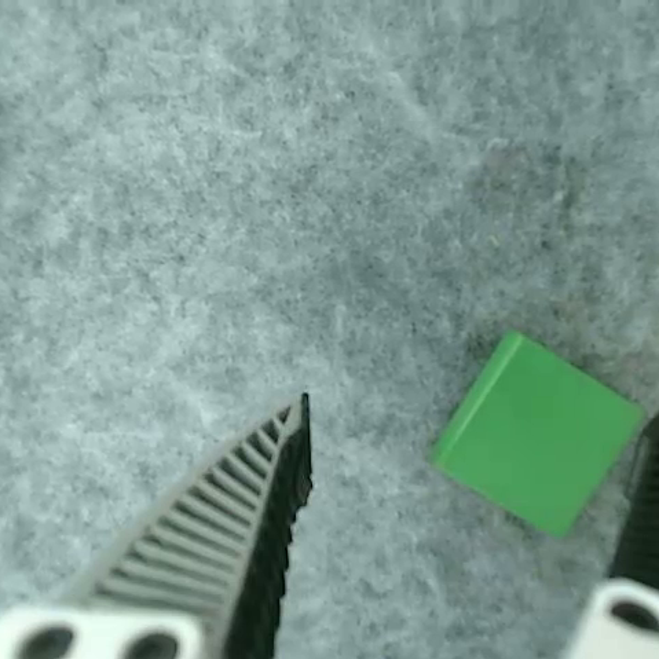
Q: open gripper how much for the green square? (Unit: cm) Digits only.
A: 3.4
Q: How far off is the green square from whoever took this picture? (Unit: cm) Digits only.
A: 13.1
